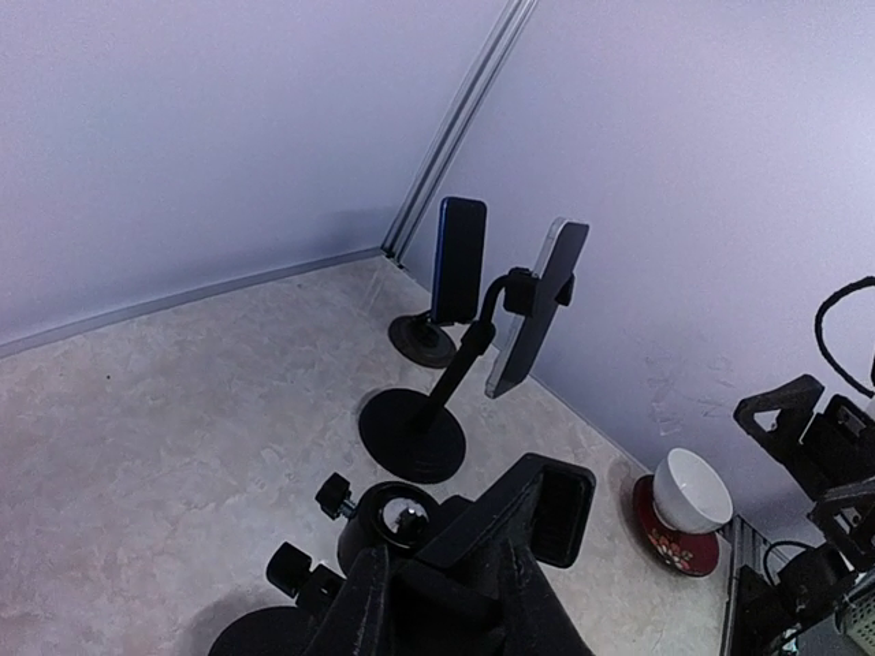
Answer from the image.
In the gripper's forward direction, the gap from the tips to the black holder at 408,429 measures 31.6cm.
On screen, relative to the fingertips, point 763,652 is lower.
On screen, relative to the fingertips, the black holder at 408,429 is higher.
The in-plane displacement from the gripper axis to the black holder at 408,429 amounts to 3.0cm to the left and 20.9cm down.
